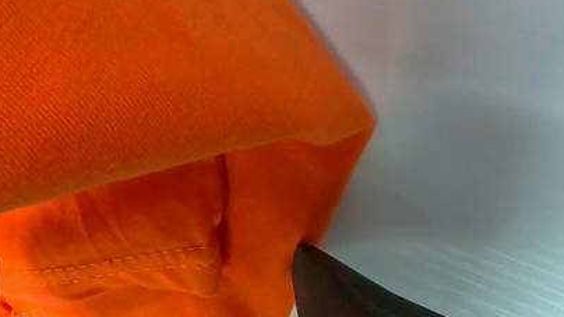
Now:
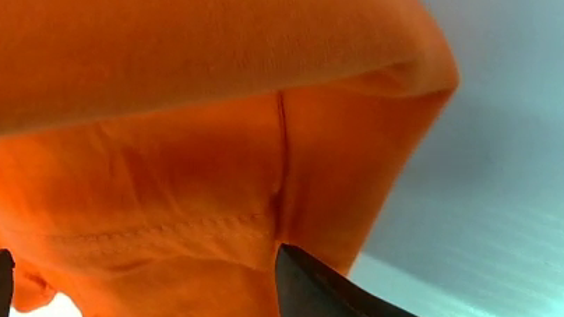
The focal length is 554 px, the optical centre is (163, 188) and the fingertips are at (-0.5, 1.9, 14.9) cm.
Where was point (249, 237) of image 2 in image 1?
[196, 267]
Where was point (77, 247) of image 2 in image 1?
[35, 279]
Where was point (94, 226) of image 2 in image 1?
[49, 260]
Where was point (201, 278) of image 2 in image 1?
[154, 304]
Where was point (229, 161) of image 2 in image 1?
[171, 197]
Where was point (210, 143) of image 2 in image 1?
[153, 180]
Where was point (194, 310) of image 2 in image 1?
out of view
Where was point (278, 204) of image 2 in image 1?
[221, 235]
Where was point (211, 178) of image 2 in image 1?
[155, 213]
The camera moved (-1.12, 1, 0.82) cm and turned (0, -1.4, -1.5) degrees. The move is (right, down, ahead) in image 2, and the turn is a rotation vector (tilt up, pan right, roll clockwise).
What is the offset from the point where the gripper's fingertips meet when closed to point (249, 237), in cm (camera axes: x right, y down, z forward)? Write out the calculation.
In image 1: (196, 267)
Lens distortion: small
Without the rotation = (196, 267) rotated by (0, 1.4, 1.5) degrees = (208, 268)
Disparity in x = 208 − 249 = -41 px
Pixels from centre = 208 − 163 = 45 px
Depth = (focal length × move right − pixels from centre × move ahead) ÷ disparity = (554 × (-1.12) − 45 × 0.82) ÷ (-41) = (-620.48 − 36.9) ÷ (-41) = -657.38 ÷ (-41) = 16.0 cm
Right of the camera = (x − centre x) × depth ÷ focal length = (249 − 163) × 16.0 ÷ 554 = 2.5 cm
Down from the camera = (y − centre y) × depth ÷ focal length = (237 − 188) × 16.0 ÷ 554 = 1.4 cm
From the fingertips = (right, down, depth) − fingertips = (2.5, 1.4, 16.0) − (-0.5, 1.9, 14.9) = (3.0, -0.5, 1.1) cm
Between the fingers? maybe
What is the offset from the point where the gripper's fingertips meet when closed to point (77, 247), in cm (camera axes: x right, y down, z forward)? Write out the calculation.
In image 1: (35, 279)
Lens distortion: small
Without the rotation = (35, 279) rotated by (0, 1.4, 1.5) degrees = (47, 275)
Disparity in x = 47 − 77 = -30 px
Pixels from centre = 47 − 163 = -116 px
Depth = (focal length × move right − pixels from centre × move ahead) ÷ disparity = (554 × (-1.12) − (-116) × 0.82) ÷ (-30) = (-620.48 − (-95.12)) ÷ (-30) = -525.36 ÷ (-30) = 17.5 cm
Right of the camera = (x − centre x) × depth ÷ focal length = (77 − 163) × 17.5 ÷ 554 = -2.7 cm
Down from the camera = (y − centre y) × depth ÷ focal length = (247 − 188) × 17.5 ÷ 554 = 1.9 cm
From the fingertips = (right, down, depth) − fingertips = (-2.7, 1.9, 17.5) − (-0.5, 1.9, 14.9) = (-2.2, 0.0, 2.6) cm
Between the fingers? no
